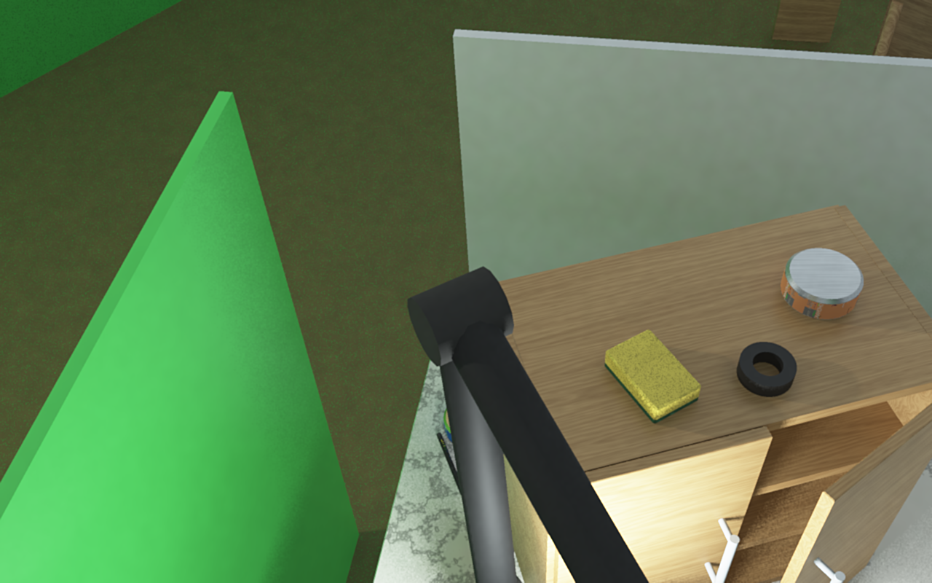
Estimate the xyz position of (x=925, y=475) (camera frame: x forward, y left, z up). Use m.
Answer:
(1.434, -0.689, -0.276)

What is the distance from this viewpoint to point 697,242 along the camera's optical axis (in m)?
1.164

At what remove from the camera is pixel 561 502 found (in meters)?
0.717

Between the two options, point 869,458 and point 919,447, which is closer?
point 869,458

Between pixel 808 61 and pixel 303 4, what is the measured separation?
280.0cm

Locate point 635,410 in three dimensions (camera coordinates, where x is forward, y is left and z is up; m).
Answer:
(1.010, -0.179, -0.126)

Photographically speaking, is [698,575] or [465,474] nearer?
[465,474]

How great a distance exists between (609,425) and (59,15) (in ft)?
10.846

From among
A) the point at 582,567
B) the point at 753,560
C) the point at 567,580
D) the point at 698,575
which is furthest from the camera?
the point at 753,560

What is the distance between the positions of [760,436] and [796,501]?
0.317 m

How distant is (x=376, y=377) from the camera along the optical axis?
264.9cm

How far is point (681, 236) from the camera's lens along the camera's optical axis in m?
1.829

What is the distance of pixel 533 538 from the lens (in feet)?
3.824

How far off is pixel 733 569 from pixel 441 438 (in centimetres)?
47.4

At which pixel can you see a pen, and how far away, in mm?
[448, 459], 1483 mm

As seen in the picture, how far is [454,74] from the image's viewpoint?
3.538 m

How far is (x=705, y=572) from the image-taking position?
1.207m

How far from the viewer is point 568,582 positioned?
112.2 cm
